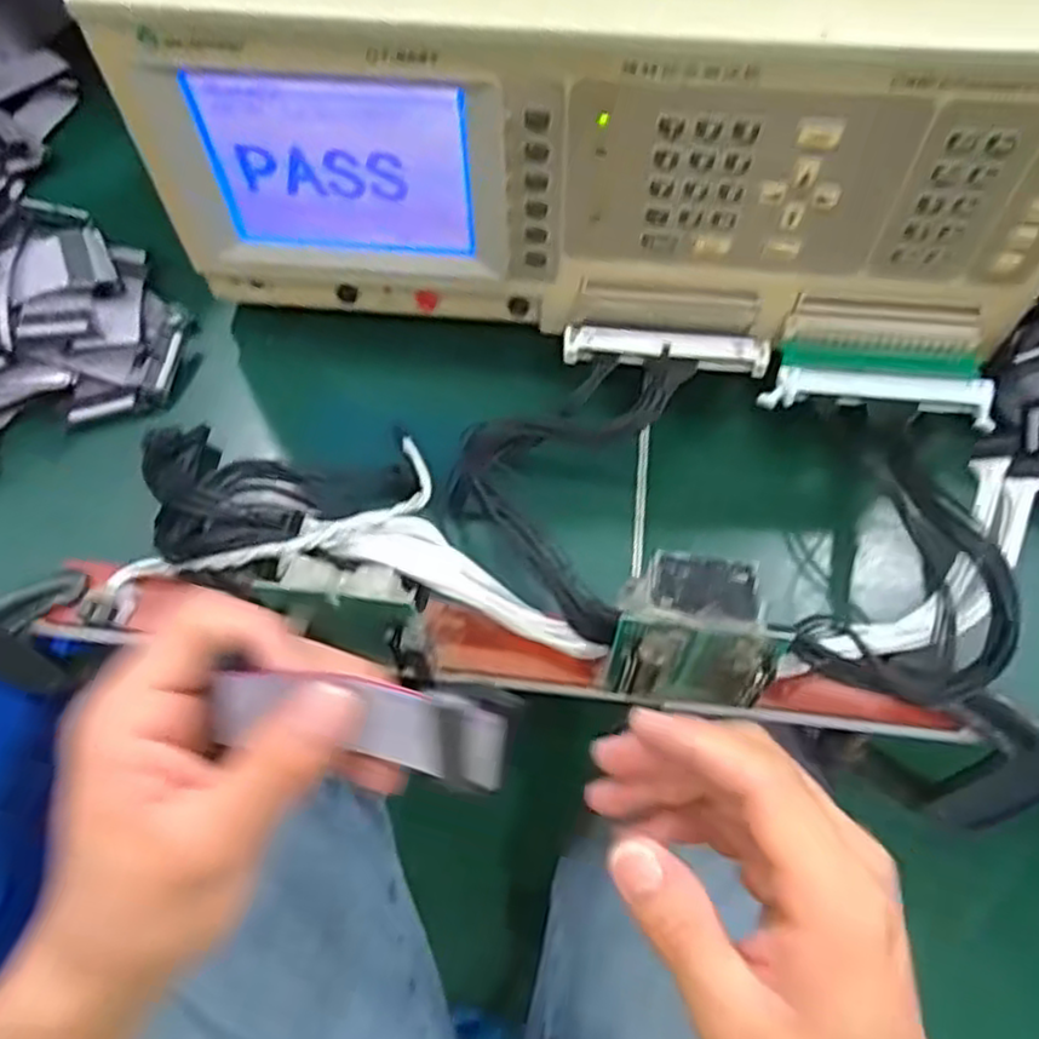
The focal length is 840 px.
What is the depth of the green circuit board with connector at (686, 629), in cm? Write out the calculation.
Edge pixels: (614, 636), (791, 636)
Physical size ≈ 7.1 cm
Apparent size = 791 - 614 = 177 px
Depth = focal length * physical size / apparent size = 840 * 7.1 / 177 = 33.7 cm
